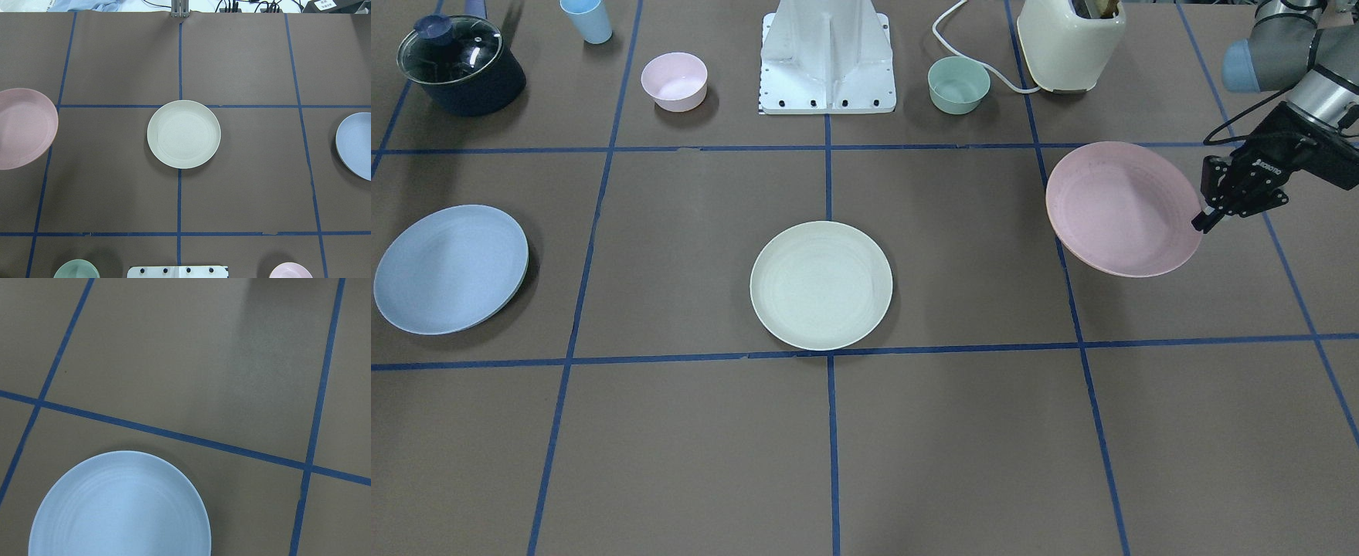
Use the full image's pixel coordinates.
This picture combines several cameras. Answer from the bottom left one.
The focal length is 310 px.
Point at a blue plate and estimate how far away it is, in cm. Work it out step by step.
Location: (121, 521)
Edges: (35, 517), (207, 517)
Size in the image = 207 - 35 = 172 px
Physical size ~ 22.5 cm
Depth = focal length * physical size / size in the image = 310 * 22.5 / 172 = 40.6 cm
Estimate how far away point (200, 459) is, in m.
0.437
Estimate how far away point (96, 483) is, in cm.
42.1
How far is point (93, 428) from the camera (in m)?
0.453
